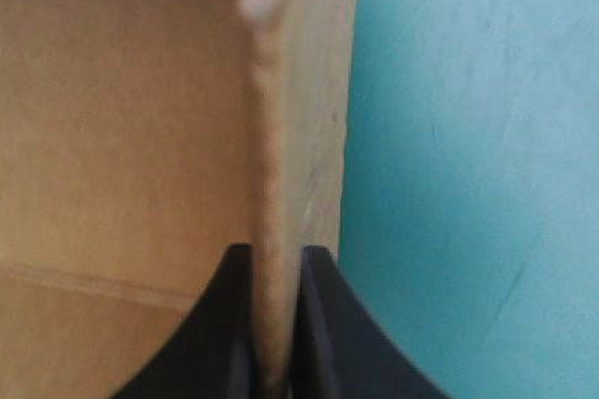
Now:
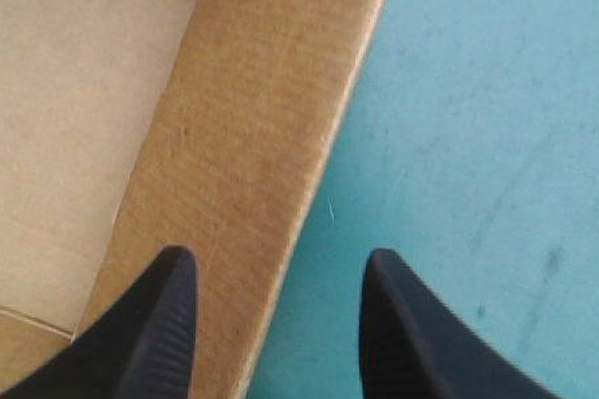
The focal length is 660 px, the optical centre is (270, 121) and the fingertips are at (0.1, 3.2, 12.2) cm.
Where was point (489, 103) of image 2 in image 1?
out of view
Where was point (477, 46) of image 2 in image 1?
out of view
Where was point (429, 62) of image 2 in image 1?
out of view
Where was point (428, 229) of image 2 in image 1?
[566, 150]
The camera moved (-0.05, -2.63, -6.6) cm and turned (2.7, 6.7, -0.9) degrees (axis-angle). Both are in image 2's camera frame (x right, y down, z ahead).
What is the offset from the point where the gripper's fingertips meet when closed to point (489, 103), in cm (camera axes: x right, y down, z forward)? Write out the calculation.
Match in image 1: out of view, so can't triangulate
Depth by eye ≈ 28.5 cm
Right of the camera = (x − centre x) × depth ÷ focal length = (489 − 270) × 28.5 ÷ 660 = 9.5 cm
Down from the camera = (y − centre y) × depth ÷ focal length = (103 − 121) × 28.5 ÷ 660 = -0.8 cm
From the fingertips = (right, down, depth) − fingertips = (9.5, -0.8, 28.5) − (0.1, 3.2, 12.2) = (9.4, -4.0, 16.3) cm
Would the fingertips close on that exact spot? no
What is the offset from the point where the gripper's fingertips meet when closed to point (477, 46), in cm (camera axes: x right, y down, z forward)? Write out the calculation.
Match in image 1: out of view, so can't triangulate
Depth by eye ≈ 28.7 cm
Right of the camera = (x − centre x) × depth ÷ focal length = (477 − 270) × 28.7 ÷ 660 = 9.0 cm
Down from the camera = (y − centre y) × depth ÷ focal length = (46 − 121) × 28.7 ÷ 660 = -3.3 cm
From the fingertips = (right, down, depth) − fingertips = (9.0, -3.3, 28.7) − (0.1, 3.2, 12.2) = (8.9, -6.5, 16.5) cm
Would the fingertips close on that exact spot? no
